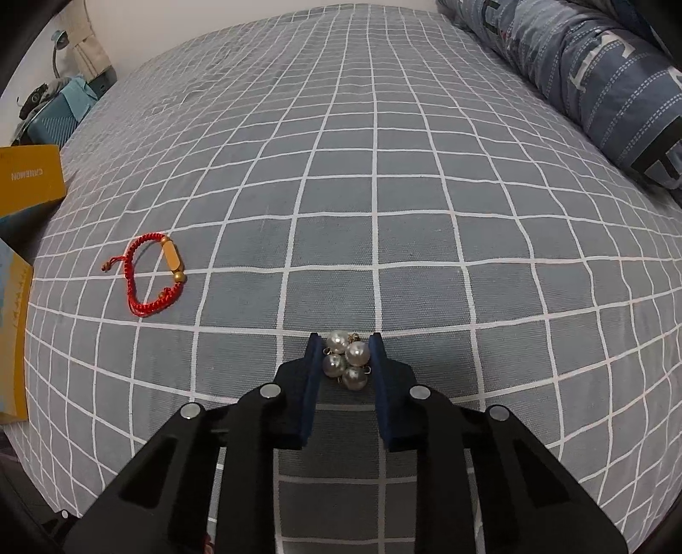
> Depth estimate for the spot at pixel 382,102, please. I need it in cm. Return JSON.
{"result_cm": 24.8}
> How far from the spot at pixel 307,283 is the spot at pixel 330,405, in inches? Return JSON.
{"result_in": 2.5}
